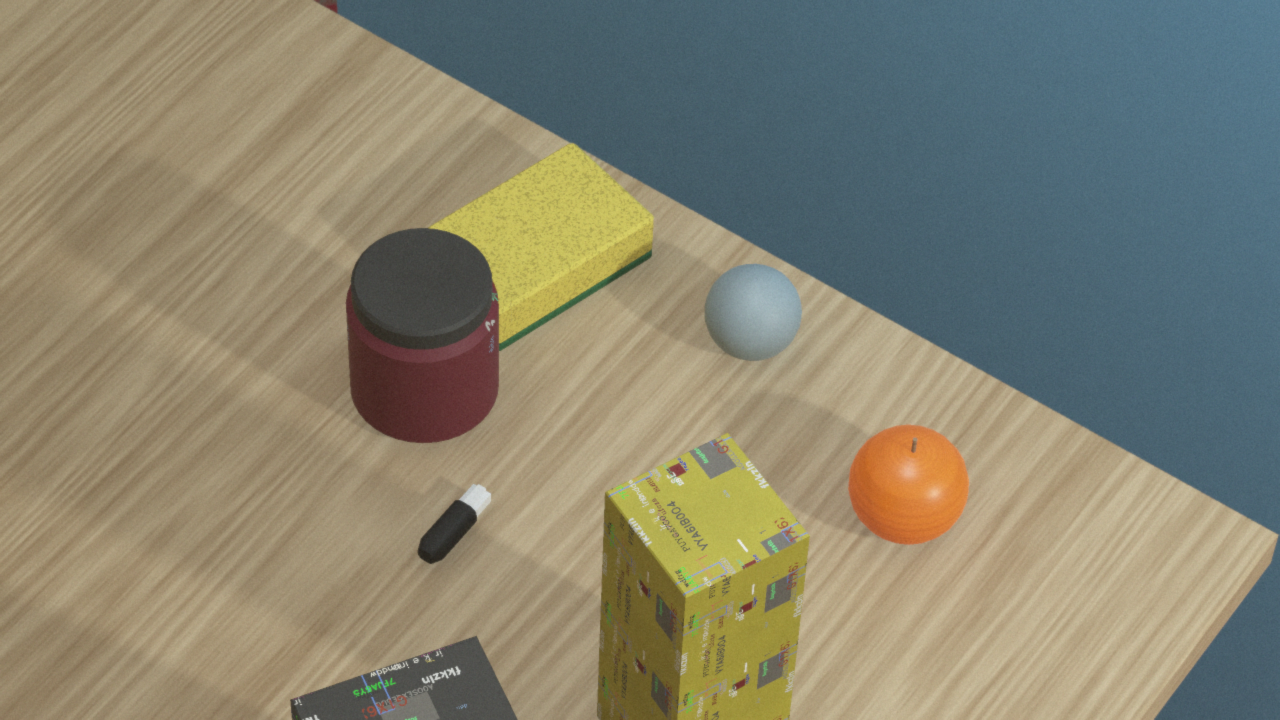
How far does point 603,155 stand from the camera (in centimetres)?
271.4

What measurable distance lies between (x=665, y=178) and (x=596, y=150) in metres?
0.064

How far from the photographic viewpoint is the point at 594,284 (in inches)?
79.75

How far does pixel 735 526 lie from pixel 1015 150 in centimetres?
78.7

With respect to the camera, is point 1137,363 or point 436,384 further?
point 1137,363

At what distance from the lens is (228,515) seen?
1929 mm

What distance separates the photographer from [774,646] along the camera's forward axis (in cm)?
175.0

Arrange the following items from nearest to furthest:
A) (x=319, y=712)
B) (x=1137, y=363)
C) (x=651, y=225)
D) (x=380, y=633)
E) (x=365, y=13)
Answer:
1. (x=319, y=712)
2. (x=380, y=633)
3. (x=651, y=225)
4. (x=1137, y=363)
5. (x=365, y=13)

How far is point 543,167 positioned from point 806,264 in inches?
24.82

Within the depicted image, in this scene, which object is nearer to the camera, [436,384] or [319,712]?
[319,712]

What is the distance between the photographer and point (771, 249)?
266.2 centimetres

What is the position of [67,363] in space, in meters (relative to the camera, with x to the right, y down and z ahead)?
(-0.316, 0.002, 1.990)

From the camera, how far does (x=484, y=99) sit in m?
2.123

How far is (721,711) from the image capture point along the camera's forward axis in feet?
5.798

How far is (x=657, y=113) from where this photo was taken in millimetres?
2638

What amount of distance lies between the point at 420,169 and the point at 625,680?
41.8 cm

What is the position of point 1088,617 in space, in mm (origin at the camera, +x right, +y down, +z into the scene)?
(237, 136, 1904)
